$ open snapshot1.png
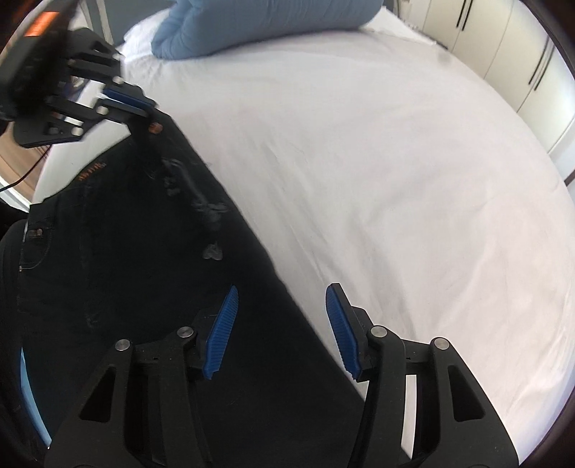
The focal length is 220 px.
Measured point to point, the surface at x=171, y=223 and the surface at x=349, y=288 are 7.2 in apart.
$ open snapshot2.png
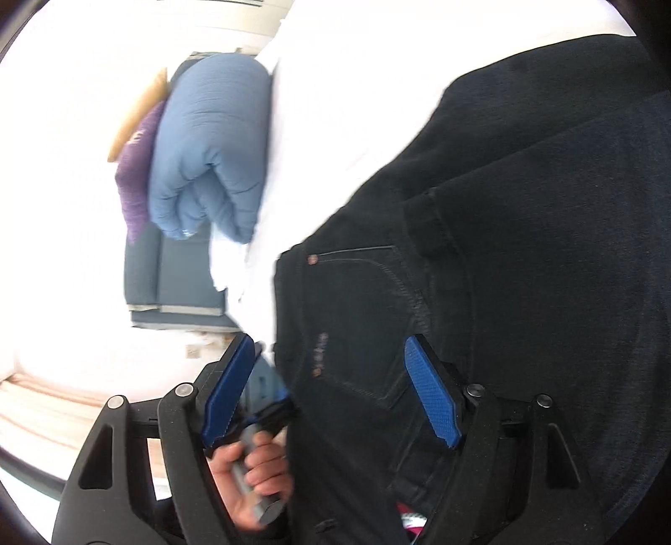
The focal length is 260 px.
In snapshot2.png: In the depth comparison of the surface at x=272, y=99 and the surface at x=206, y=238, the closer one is the surface at x=272, y=99.
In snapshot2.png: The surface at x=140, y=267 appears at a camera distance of 51.0 in.
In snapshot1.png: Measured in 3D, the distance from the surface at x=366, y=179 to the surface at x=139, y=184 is 10.9 in.
